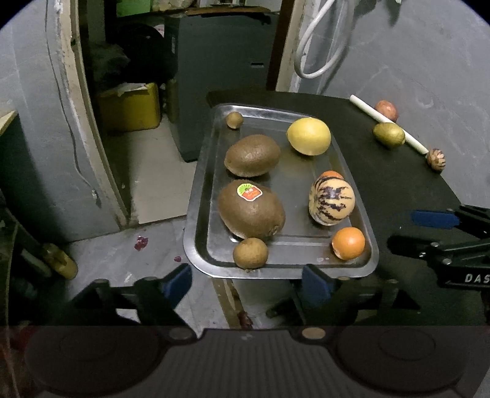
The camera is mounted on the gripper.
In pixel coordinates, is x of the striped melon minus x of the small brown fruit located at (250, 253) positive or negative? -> positive
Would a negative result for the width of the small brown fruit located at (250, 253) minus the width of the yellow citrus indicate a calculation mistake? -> no
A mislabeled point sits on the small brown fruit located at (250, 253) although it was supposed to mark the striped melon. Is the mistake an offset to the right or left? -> left
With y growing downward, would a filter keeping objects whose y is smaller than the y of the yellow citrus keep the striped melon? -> no
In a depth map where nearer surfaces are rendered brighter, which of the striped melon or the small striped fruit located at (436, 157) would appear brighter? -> the striped melon
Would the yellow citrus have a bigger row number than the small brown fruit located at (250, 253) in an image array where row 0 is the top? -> no
